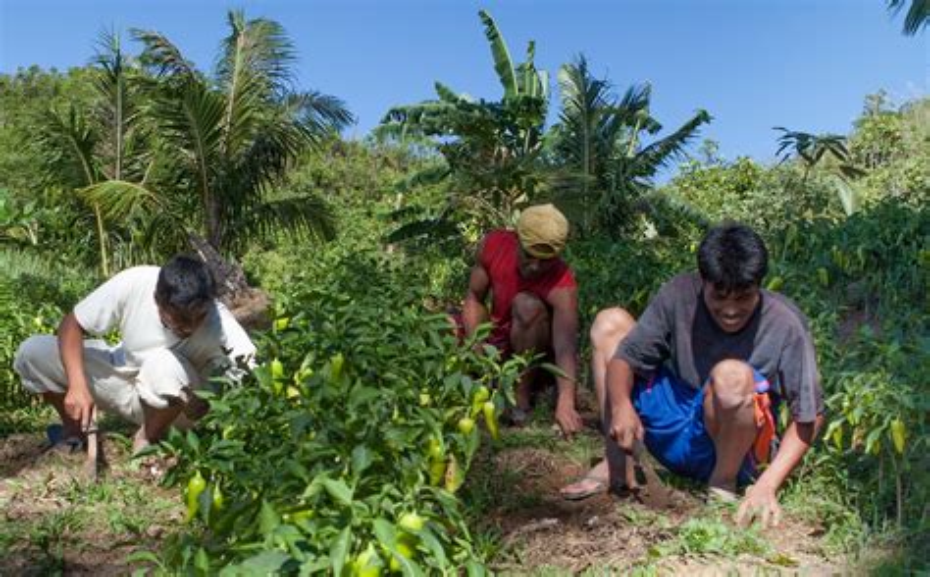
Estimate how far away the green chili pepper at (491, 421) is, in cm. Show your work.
Endpoints: (488, 400), (493, 437)
Actual span ≈ 10.1 cm
Span in the image = √((493 - 488)² + (437 - 400)²) = 37 px
Focal length ≈ 1050 px
Distance from the camera = focal length · actual span / span in the image = 1050 · 10.1 / 37 = 286.6 cm
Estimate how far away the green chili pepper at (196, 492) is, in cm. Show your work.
Endpoints: (200, 473), (186, 516)
Actual span ≈ 10.1 cm
Span in the image = √((200 - 186)² + (516 - 473)²) = 45 px
Distance from the camera = focal length · actual span / span in the image = 1050 · 10.1 / 45 = 235.7 cm
